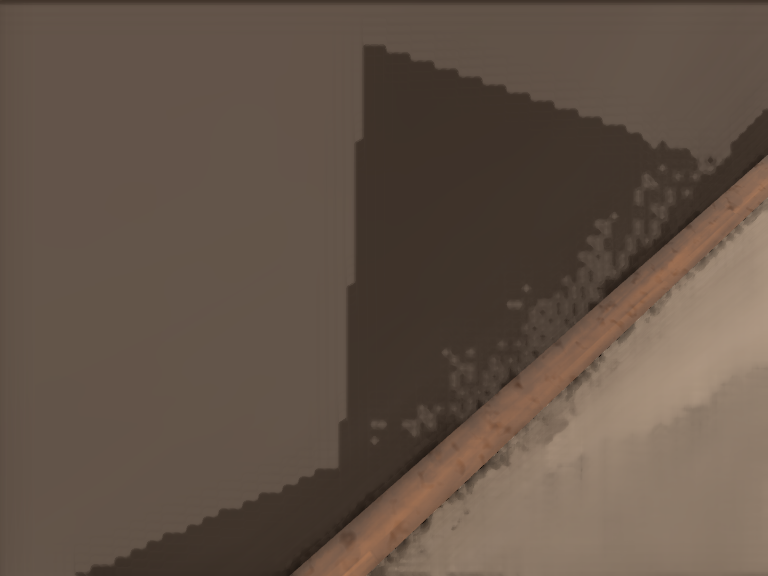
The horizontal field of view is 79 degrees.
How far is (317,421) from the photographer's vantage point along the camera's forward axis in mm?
226

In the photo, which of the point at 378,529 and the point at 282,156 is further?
the point at 378,529

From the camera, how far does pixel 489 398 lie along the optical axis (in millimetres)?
1121

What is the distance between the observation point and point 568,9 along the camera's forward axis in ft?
0.357

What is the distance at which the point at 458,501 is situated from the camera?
72.2 centimetres

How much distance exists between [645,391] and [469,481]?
0.746 meters

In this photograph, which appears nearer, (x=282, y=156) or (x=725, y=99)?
(x=282, y=156)

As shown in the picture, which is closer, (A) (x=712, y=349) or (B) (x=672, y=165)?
(A) (x=712, y=349)

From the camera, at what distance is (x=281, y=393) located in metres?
0.166

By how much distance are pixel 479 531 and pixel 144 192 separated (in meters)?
0.334

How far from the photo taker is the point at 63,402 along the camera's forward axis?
0.091 meters

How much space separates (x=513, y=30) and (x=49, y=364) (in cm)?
11.2

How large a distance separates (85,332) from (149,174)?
3.3cm

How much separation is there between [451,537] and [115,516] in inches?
13.48

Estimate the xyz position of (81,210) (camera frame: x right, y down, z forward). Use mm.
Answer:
(-42, -11, 64)

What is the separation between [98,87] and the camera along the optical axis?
54 millimetres

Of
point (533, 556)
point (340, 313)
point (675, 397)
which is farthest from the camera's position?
point (675, 397)

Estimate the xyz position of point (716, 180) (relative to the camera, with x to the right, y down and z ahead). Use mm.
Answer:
(615, -199, 860)

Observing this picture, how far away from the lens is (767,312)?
0.219 meters

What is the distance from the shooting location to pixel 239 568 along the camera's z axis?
0.411 m

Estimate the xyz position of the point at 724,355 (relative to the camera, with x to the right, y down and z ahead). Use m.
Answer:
(0.156, 0.031, 0.213)

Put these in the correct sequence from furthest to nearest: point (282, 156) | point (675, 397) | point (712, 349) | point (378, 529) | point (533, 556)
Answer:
point (378, 529), point (712, 349), point (675, 397), point (533, 556), point (282, 156)

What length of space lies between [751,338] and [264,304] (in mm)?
209
